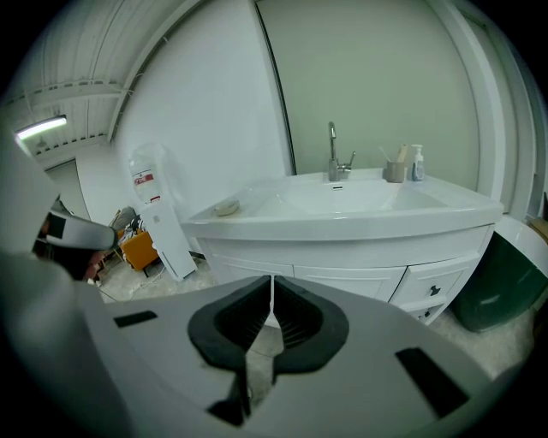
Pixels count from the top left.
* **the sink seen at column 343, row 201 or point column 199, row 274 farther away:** point column 199, row 274
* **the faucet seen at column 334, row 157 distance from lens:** 53.7 cm
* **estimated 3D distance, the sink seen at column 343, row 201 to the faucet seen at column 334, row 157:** 20.7 cm
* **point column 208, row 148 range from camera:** 80.6 cm
